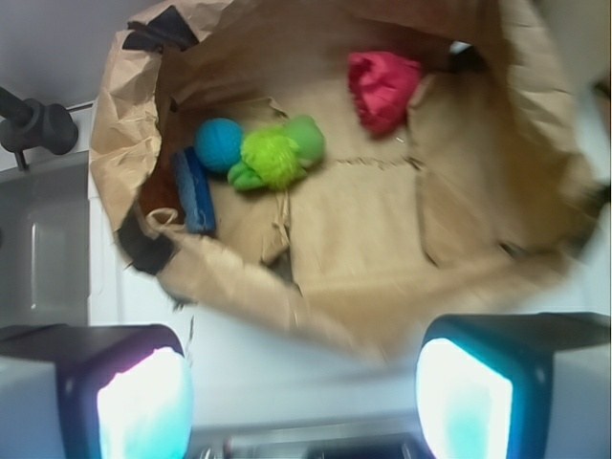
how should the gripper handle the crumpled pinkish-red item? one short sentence Pinch a raised fold gently and lift it straight up, without catching the paper underneath.
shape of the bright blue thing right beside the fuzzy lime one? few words round, like a ball
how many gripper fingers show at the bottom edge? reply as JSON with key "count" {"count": 2}
From this vantage point, how far off is the fuzzy green plush toy at (x=278, y=154)? Give it in cm. The fuzzy green plush toy at (x=278, y=154) has a depth from the camera of 22.2 cm.
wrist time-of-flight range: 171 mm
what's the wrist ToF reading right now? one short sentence The wrist time-of-flight sensor reads 171 mm.
Tell me the distance between the camera and the low brown paper bag at (x=250, y=288). Give it in cm. Along the camera's viewing axis, the low brown paper bag at (x=250, y=288) is 12.1 cm out.
Let me know the depth of the spot at (x=270, y=341). Give it in cm. The estimated depth of the spot at (x=270, y=341) from the camera is 23.7 cm.
